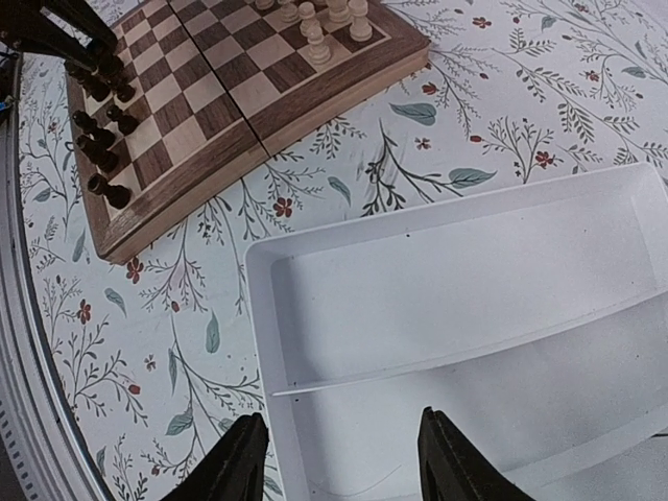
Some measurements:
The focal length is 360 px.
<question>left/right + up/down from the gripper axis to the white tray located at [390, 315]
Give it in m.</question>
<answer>It's 0.031 meters right and 0.033 meters down in the gripper's frame.</answer>
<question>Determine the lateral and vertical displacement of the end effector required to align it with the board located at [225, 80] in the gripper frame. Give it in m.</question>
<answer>The alignment correction needed for the board located at [225, 80] in the gripper's frame is 0.082 meters left and 0.099 meters up.</answer>
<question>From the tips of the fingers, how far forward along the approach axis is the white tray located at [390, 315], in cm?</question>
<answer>10.2 centimeters forward.</answer>
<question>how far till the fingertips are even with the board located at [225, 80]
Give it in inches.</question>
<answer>About 8.0 inches, forward only.</answer>
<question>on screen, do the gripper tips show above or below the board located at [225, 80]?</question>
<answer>In the picture, the gripper tips are below the board located at [225, 80].</answer>
